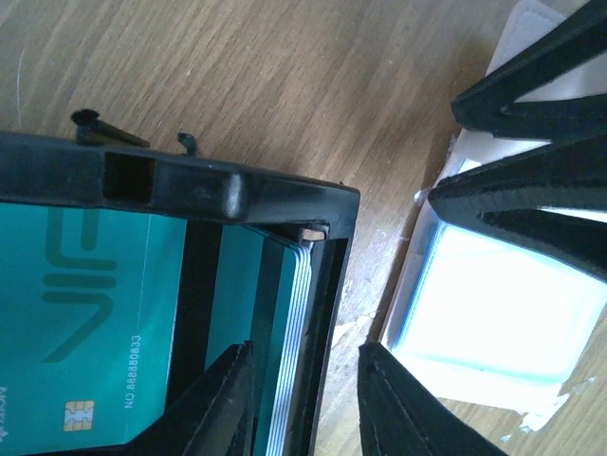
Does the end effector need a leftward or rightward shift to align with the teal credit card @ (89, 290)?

left

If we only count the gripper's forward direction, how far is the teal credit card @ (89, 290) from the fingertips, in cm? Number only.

2.7

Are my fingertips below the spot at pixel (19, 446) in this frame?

no

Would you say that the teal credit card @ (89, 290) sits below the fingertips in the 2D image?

no

